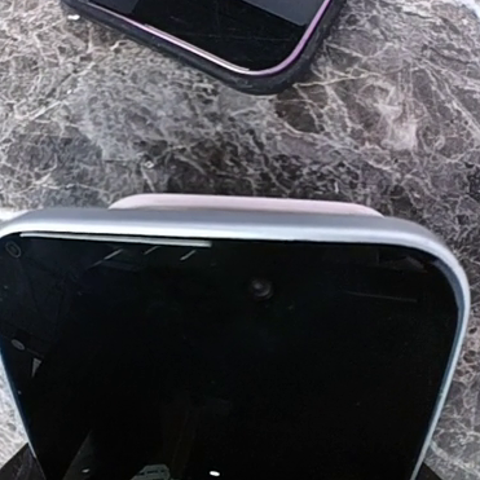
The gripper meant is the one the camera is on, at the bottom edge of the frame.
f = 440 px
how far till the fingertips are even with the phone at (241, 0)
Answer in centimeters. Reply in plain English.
The along-axis distance from the fingertips to the phone at (241, 0) works out to 5.0 cm.

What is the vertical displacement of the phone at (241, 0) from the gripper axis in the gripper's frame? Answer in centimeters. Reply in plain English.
The up/down offset of the phone at (241, 0) from the tool axis, in the gripper's own frame, is 9.6 cm up.

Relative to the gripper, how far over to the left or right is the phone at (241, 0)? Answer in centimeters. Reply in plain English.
The arm's lateral step to align the jaws with the phone at (241, 0) is 0.6 cm right.

